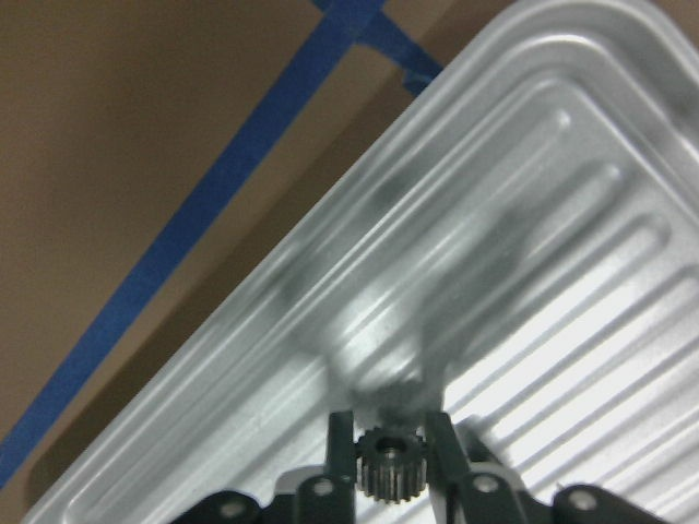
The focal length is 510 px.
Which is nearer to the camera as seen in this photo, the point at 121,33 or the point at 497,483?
the point at 497,483

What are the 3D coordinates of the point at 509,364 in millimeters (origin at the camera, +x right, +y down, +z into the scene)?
(47, 31, 152)

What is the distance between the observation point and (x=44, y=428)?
0.570 ft

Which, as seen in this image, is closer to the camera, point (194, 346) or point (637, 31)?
point (637, 31)

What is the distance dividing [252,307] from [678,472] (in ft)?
0.467

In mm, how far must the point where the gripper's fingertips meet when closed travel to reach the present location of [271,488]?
45

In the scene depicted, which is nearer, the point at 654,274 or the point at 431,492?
the point at 431,492

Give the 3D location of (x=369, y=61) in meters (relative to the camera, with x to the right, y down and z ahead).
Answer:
(0.005, -0.051, 0.130)

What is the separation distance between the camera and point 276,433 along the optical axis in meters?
0.165

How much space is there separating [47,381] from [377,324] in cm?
11.2

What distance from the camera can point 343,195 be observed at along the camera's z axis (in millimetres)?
134

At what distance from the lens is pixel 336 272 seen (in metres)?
0.147

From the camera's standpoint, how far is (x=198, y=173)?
5.61 inches

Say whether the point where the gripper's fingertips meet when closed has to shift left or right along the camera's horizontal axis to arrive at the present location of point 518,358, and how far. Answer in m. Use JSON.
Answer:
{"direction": "right", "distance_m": 0.038}

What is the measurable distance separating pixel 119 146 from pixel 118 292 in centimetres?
4.4

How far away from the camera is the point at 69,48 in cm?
13.5

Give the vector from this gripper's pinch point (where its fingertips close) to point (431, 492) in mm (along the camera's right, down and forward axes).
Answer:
(6, -7, -49)

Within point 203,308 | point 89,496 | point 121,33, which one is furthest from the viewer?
point 89,496

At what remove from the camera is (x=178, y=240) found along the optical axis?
149 millimetres

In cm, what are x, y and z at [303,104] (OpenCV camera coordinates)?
(-1.3, -4.2, 13.5)

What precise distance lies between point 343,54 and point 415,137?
0.028 m

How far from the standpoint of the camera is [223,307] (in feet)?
0.460

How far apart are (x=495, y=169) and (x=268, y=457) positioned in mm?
116

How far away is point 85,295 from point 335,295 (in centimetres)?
7.8

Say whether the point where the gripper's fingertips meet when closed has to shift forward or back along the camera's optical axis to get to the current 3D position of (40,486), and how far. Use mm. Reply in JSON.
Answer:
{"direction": "forward", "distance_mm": 22}

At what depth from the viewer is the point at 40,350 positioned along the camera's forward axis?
164mm

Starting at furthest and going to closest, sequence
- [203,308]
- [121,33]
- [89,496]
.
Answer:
1. [89,496]
2. [203,308]
3. [121,33]
